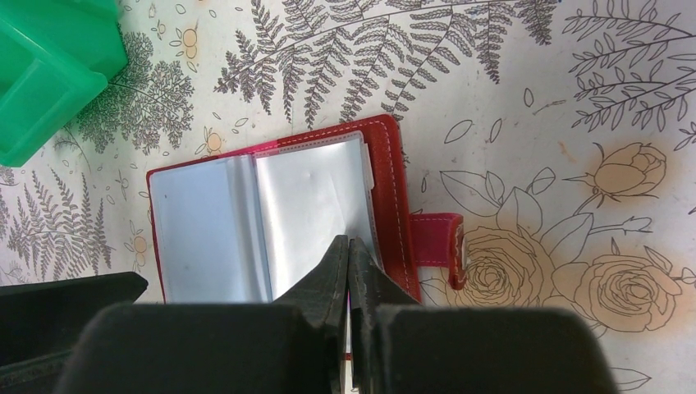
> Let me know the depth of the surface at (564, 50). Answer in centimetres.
11.8 centimetres
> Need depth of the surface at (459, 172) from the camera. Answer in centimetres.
13.6 centimetres
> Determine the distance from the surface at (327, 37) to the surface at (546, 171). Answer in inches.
4.2 inches
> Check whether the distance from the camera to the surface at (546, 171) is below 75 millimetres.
no
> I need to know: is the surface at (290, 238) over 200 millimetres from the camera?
no
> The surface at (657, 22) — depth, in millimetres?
107 millimetres
